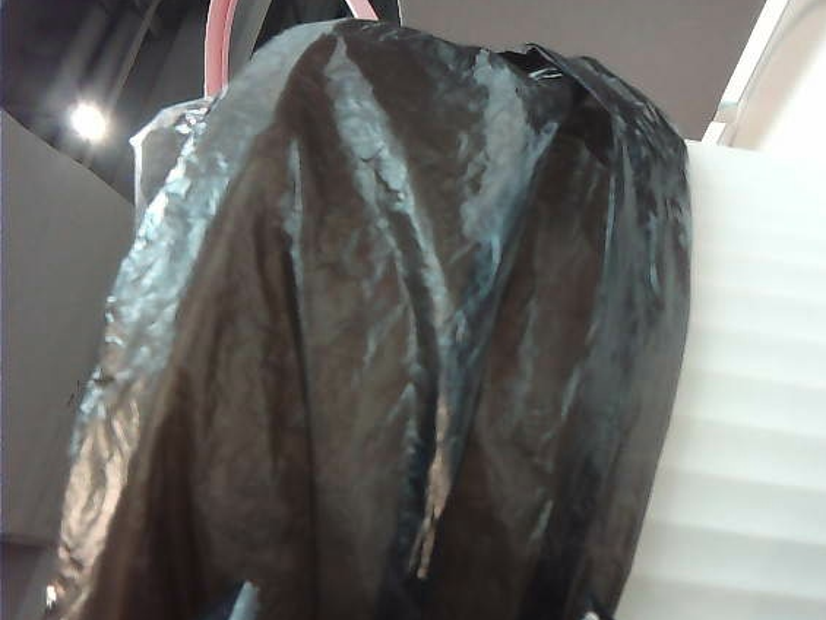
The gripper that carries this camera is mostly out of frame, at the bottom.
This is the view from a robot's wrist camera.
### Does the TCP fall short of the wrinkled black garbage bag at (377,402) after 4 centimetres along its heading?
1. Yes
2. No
2

